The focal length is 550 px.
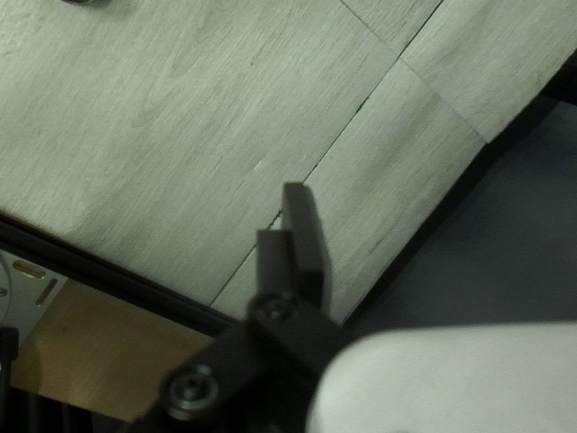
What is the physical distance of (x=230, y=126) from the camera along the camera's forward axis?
481 mm

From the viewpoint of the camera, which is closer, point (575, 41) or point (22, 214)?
point (22, 214)

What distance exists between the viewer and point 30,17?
1.248ft

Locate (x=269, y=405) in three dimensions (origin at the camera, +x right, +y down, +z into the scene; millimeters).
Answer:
(-4, 37, 109)

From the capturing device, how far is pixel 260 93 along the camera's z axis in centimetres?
47.9

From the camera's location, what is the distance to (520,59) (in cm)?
57.7

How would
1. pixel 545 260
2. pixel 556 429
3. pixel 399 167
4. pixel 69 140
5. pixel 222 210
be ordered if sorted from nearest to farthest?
1. pixel 556 429
2. pixel 69 140
3. pixel 222 210
4. pixel 399 167
5. pixel 545 260

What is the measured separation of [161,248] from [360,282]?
237mm

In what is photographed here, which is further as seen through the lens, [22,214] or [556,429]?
[22,214]

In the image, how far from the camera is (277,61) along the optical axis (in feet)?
1.55

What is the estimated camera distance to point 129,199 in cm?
47.4

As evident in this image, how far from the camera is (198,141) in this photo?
0.47 metres

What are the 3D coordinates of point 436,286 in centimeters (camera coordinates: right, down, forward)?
(17.6, 8.3, 67.9)

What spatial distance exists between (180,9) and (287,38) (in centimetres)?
9.6

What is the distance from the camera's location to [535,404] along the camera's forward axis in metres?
0.07

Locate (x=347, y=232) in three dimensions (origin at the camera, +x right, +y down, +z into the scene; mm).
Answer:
(61, 17, 589)

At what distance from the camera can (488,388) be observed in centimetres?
7.7

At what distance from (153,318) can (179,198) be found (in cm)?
13.1

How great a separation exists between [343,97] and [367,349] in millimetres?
452

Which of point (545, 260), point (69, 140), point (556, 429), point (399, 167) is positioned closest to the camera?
point (556, 429)

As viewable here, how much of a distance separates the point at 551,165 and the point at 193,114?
43.4cm

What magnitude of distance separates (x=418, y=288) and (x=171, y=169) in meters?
0.35

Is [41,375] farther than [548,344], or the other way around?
[41,375]
